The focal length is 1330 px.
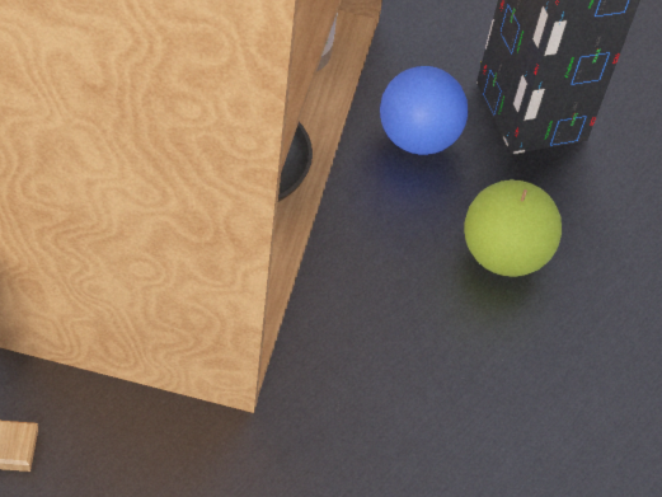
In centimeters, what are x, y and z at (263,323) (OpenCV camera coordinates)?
(-4.0, 4.5, 79.8)

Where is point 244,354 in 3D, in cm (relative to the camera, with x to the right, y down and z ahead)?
(-5.3, 6.5, 82.4)

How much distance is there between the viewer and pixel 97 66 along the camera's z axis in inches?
25.70

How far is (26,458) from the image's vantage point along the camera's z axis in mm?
829

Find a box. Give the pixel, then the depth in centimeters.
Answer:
(559,34), 93.9 centimeters

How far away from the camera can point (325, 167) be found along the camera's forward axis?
100.0 cm

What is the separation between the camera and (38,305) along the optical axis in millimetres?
837

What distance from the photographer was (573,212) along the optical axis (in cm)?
100.8

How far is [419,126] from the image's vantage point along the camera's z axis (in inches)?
38.65

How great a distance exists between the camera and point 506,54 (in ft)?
3.319

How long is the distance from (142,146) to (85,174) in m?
0.048

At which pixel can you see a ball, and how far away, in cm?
(423,109), 97.8 cm

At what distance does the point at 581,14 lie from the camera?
3.046 feet
